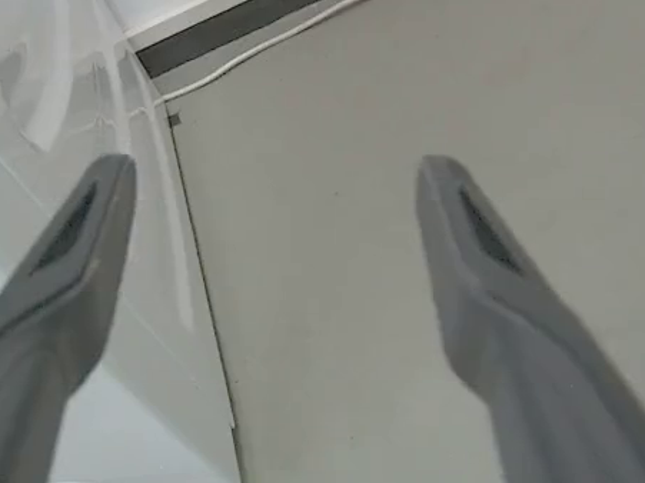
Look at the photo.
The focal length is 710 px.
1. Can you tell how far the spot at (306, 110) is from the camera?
Around 740 mm
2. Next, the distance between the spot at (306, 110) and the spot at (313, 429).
Around 341 mm
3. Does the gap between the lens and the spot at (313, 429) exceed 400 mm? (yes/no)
Yes
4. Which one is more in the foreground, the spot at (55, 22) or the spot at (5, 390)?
The spot at (5, 390)
